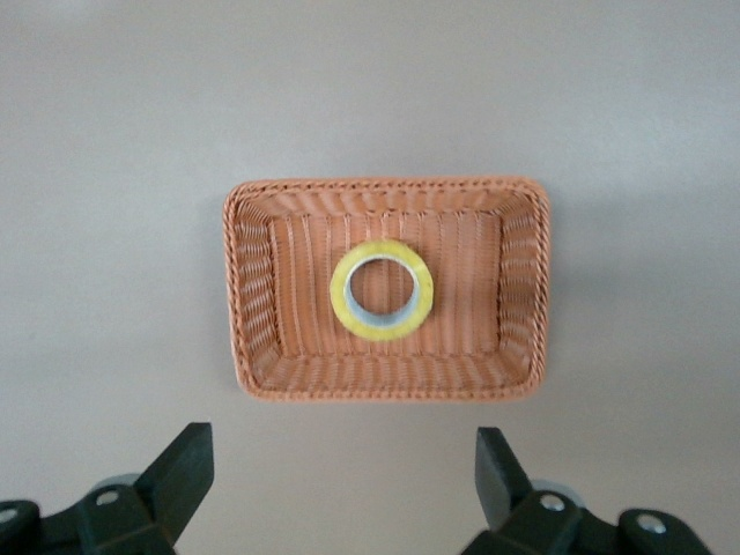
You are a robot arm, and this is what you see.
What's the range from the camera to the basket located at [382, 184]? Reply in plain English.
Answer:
Maybe 0.466 m.
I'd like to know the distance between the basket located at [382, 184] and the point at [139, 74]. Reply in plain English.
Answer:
0.315 m
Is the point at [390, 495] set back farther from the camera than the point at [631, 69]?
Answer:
Yes.
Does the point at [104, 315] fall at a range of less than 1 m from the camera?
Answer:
Yes.
